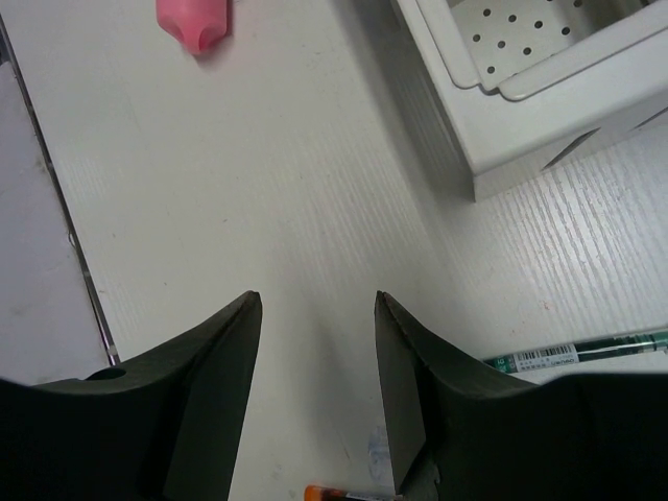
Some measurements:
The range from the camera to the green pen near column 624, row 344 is 8 inches.
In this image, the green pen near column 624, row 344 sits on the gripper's right.
